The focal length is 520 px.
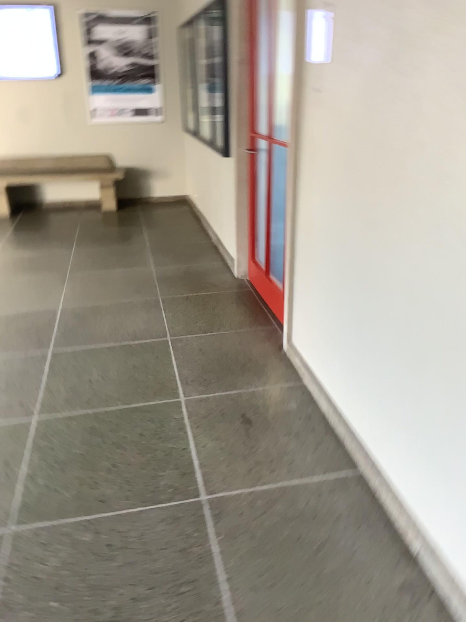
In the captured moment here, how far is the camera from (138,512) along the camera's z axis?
1.90m

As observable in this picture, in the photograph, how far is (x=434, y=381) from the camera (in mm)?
1571

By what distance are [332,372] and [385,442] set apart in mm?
528

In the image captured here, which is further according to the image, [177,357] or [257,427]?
[177,357]

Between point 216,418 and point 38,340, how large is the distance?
135 cm

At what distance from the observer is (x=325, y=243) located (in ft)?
7.64

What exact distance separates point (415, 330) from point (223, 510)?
3.08ft

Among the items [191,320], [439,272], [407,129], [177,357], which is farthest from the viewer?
[191,320]

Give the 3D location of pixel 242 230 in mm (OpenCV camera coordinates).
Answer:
(66, -589, 3939)

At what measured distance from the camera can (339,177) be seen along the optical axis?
6.98ft

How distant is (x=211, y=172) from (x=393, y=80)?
335 cm

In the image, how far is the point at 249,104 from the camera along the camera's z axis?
3.51m

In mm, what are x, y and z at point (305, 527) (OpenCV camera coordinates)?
(252, 766, 1840)

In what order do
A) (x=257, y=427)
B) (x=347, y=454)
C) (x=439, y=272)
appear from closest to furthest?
1. (x=439, y=272)
2. (x=347, y=454)
3. (x=257, y=427)

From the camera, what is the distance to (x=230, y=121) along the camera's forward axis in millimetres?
3883

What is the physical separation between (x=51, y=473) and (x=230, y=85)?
115 inches

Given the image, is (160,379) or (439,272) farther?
(160,379)

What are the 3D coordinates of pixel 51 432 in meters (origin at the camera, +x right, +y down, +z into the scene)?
(-0.81, 0.55, 2.33)

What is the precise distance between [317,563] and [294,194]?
169 cm

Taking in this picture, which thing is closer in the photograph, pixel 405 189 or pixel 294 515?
pixel 405 189

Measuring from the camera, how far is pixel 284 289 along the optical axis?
9.65 ft

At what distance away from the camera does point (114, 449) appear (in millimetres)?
2229

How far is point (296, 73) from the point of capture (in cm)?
244
